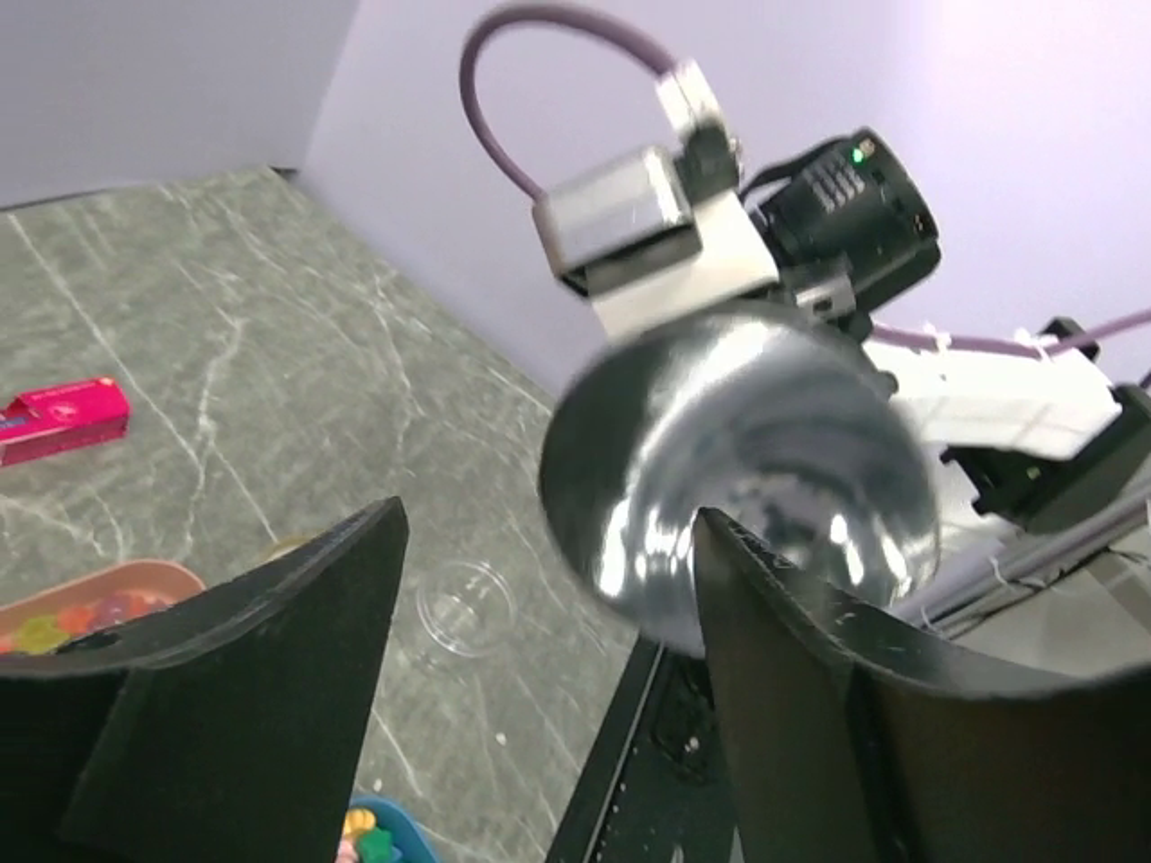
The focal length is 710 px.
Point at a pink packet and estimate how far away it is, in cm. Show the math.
Position in the image: (63, 412)
Endpoints: (53, 386), (69, 449)
Apparent span = sqrt((69 - 53)^2 + (449 - 386)^2) = 65 px
True span: about 4.7 cm
Distance from the camera = focal length * true span / apparent span = 710 * 4.7 / 65 = 51.3 cm
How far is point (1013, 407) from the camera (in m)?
0.395
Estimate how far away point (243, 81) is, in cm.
76.1
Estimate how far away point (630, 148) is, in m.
0.778
